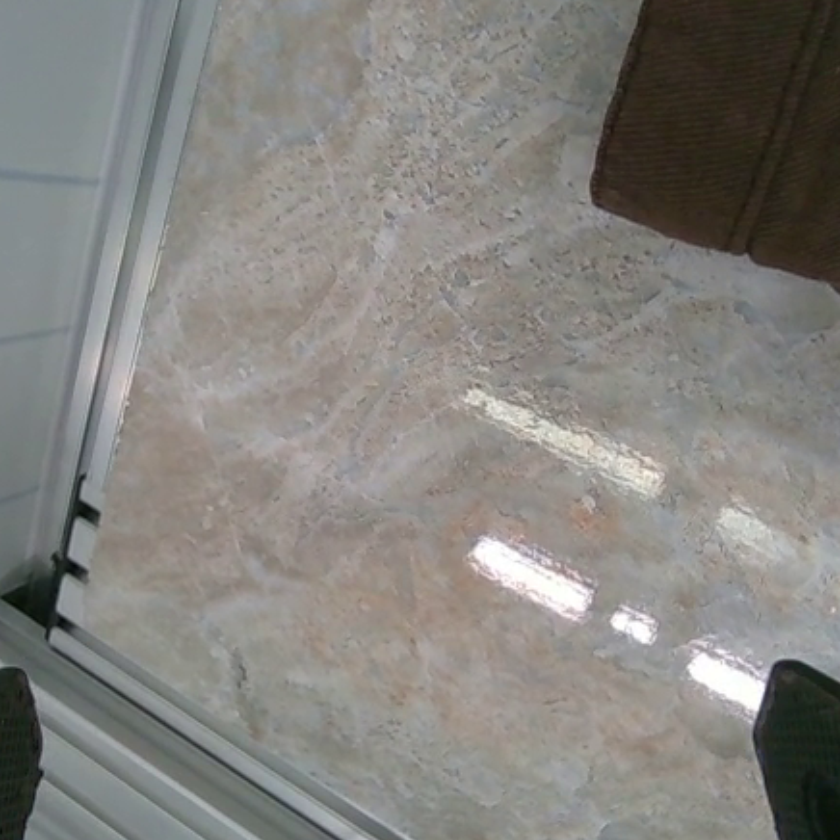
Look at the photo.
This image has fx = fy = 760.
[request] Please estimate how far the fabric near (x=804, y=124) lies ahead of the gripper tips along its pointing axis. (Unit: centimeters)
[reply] 8.5 cm
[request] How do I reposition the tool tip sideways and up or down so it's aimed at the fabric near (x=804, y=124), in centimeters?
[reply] 7.8 cm right and 6.4 cm up
